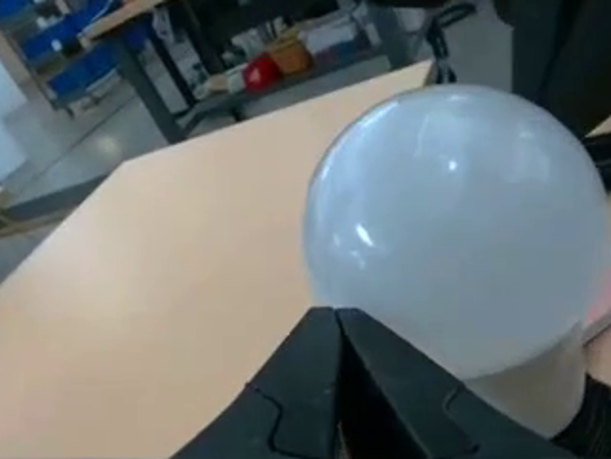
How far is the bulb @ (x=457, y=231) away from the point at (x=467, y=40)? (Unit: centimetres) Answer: Straight line: 310.0 centimetres.
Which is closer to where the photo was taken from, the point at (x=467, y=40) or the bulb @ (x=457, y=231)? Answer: The bulb @ (x=457, y=231) is nearer.
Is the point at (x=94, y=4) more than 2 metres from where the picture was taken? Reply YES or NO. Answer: YES
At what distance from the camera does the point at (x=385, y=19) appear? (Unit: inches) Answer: The camera is 88.2 inches from the point at (x=385, y=19).
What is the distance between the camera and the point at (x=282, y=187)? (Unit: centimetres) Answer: Depth: 84.7 centimetres.
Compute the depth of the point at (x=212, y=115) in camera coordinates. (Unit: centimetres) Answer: 298.2 centimetres from the camera.
